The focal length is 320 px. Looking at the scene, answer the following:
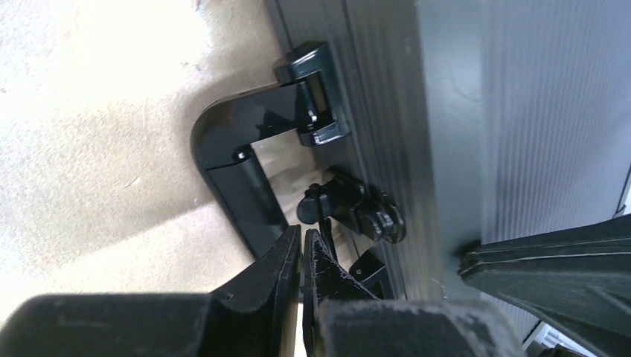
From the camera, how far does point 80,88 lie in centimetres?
11.7

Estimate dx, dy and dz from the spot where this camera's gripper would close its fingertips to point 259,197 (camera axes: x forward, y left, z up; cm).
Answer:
(0.2, 2.1, 1.6)

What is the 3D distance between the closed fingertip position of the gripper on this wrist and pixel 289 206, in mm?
44

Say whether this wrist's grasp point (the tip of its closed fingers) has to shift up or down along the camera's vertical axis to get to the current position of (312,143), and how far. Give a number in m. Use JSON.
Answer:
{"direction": "up", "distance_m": 0.039}

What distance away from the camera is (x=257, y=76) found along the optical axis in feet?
0.504

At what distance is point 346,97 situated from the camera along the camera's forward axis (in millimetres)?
121

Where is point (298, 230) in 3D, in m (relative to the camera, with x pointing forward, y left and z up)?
(0.139, 0.009, -0.022)

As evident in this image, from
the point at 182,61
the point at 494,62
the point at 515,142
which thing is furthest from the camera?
the point at 182,61

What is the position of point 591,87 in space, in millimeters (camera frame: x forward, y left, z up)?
(135, -116, 39)

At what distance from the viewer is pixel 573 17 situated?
0.106 meters

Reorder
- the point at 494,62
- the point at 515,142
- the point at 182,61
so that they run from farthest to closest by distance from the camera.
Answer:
the point at 182,61 > the point at 515,142 > the point at 494,62

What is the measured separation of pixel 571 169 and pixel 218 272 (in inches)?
7.52

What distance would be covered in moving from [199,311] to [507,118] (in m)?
0.107

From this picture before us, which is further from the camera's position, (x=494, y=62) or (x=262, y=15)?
(x=262, y=15)

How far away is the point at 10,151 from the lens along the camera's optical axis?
0.112 m

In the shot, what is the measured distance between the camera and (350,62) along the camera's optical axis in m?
0.108

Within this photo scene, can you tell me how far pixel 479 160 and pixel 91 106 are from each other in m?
0.141

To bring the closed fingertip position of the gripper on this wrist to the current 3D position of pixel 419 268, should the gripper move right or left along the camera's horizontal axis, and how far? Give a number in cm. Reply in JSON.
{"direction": "right", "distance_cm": 5.4}

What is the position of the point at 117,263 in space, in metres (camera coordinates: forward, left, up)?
(0.146, 0.093, -0.038)

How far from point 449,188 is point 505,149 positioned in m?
0.025

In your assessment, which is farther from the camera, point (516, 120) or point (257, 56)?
point (257, 56)

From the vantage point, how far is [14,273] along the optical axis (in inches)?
4.93

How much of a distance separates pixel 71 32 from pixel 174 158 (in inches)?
2.28

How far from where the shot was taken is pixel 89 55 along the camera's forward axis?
0.116 meters

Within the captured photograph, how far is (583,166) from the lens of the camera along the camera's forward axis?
0.165m

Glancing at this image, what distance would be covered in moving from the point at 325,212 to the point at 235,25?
0.319 ft

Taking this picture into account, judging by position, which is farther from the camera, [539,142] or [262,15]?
[262,15]
